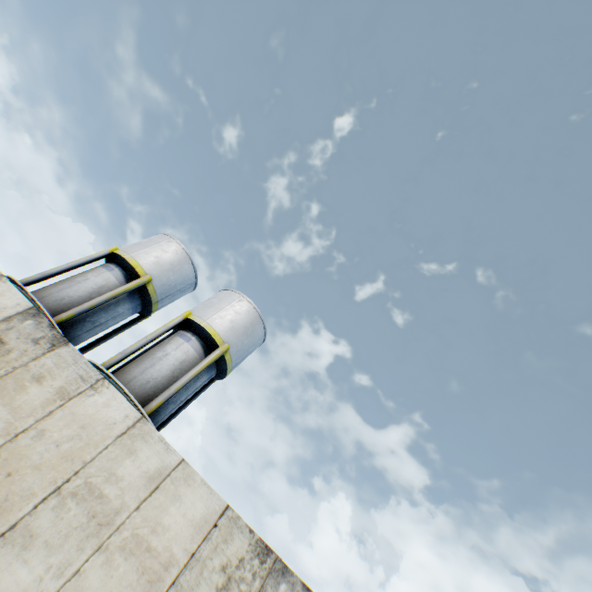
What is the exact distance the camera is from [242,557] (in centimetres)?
520

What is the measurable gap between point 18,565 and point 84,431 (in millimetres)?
1873

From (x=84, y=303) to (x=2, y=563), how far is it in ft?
37.3

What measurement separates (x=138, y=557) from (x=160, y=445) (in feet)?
5.47

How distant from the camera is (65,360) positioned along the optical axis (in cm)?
627

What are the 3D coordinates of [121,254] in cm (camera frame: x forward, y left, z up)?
(1583, 932, 220)

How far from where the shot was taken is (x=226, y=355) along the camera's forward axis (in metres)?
14.9

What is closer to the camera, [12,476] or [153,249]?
[12,476]

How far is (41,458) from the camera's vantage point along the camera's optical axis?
16.8 feet

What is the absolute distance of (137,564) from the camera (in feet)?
15.4

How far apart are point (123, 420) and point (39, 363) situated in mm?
2117

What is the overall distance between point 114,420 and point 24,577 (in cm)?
228

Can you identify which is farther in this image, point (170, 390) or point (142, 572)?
point (170, 390)

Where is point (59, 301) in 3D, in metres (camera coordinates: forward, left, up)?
(13.48, 10.77, -0.23)

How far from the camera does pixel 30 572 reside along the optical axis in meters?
4.30

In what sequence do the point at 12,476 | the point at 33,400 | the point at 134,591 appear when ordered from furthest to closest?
the point at 33,400 → the point at 12,476 → the point at 134,591

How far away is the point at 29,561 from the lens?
171 inches

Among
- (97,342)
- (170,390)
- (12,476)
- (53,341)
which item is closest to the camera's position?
(12,476)

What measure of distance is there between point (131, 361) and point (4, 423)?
27.1 feet

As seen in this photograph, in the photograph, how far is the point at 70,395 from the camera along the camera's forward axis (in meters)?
5.89

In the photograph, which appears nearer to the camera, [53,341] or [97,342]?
[53,341]

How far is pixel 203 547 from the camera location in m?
5.11

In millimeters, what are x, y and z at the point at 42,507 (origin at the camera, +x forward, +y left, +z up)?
(4758, 4081, -3397)
